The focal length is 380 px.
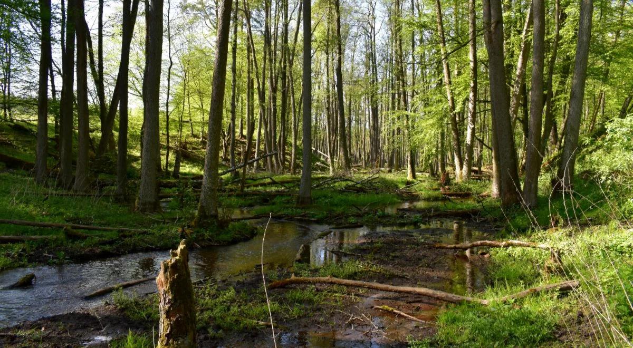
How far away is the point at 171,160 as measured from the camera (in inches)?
1278

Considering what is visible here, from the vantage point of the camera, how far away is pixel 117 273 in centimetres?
730

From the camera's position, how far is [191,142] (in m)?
37.1

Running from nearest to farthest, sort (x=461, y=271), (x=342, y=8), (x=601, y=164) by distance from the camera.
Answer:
(x=461, y=271)
(x=601, y=164)
(x=342, y=8)

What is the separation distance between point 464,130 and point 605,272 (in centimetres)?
2146

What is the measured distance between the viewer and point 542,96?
1034 centimetres

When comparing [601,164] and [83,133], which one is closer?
[601,164]

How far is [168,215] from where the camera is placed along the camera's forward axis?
12219 mm

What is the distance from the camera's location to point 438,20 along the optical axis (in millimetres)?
19109

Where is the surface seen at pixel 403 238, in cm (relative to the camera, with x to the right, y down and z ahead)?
(236, 174, 1033)

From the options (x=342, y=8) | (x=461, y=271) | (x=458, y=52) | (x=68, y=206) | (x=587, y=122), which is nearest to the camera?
(x=461, y=271)

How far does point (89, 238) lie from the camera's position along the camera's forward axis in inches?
360

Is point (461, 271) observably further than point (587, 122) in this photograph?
No

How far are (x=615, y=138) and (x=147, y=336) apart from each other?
8.83 metres

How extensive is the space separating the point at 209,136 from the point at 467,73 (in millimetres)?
13137

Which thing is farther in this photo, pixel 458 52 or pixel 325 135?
pixel 325 135

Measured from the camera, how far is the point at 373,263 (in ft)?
25.5

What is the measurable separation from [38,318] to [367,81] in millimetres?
30598

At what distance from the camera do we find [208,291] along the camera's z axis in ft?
19.6

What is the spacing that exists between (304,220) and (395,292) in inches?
284

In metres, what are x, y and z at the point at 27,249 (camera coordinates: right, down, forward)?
(-6.16, 1.60, 8.10)

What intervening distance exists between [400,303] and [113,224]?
8.42m

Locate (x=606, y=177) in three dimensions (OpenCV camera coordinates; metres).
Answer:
(6.19, 0.07, 8.11)
